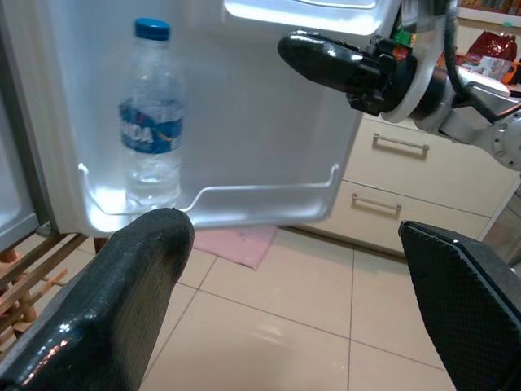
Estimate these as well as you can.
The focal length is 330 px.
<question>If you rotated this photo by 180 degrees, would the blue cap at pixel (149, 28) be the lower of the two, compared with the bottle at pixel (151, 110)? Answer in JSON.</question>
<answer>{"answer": "yes"}</answer>
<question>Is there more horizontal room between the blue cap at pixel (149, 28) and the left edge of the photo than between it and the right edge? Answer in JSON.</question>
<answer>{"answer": "no"}</answer>
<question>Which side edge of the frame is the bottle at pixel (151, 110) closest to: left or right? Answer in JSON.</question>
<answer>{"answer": "left"}</answer>
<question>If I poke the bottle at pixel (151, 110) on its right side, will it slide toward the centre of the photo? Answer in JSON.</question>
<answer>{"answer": "no"}</answer>
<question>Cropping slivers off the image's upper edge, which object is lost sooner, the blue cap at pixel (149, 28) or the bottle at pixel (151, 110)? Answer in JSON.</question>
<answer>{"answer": "the blue cap"}</answer>
